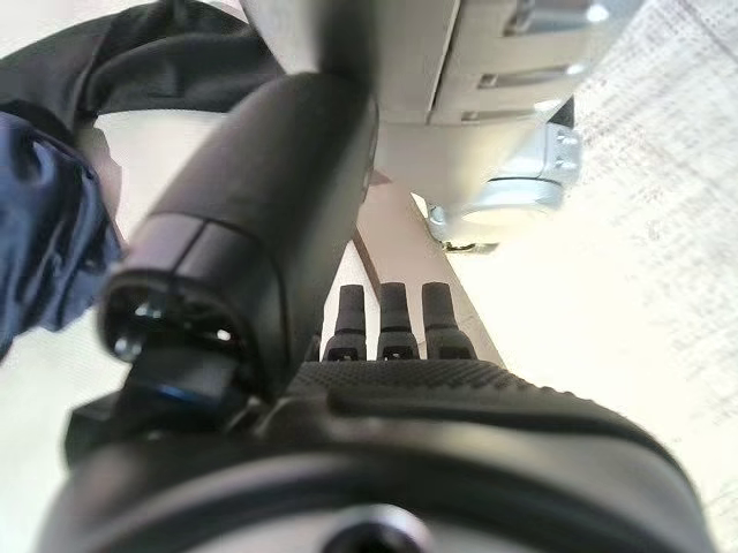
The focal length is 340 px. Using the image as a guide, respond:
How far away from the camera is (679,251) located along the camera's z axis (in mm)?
538

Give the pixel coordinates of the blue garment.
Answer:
(46, 242)

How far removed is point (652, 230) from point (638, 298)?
0.110 m

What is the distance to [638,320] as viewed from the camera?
55.9cm

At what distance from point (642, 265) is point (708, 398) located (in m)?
0.229

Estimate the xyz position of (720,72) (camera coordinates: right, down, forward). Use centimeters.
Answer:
(58.1, -31.1, 51.7)

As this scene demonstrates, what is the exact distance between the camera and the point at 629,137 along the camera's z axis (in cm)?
55.9

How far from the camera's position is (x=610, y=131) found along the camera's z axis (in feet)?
1.860

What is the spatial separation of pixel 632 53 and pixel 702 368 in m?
0.512

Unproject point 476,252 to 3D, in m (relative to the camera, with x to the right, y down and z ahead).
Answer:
(0.246, -0.039, 0.633)

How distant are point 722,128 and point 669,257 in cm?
20.9

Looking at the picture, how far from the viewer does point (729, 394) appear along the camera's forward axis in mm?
524

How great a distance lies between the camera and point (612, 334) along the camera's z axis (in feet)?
1.875

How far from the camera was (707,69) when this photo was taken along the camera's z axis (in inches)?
20.58

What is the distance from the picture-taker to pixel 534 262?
0.605 meters
